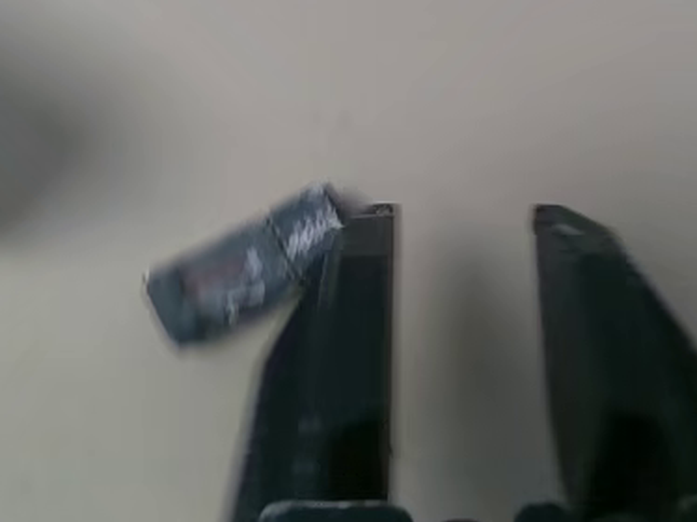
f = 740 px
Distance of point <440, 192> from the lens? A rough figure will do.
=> Roughly 16 cm.
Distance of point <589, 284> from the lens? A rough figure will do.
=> Roughly 10 cm.
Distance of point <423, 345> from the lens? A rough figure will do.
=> Roughly 16 cm.
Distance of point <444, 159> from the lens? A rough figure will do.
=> Roughly 16 cm.
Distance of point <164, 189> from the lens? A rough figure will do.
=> Roughly 16 cm.
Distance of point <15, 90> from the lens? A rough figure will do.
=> Roughly 17 cm.
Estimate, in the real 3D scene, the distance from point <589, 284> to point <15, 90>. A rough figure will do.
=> Roughly 14 cm.
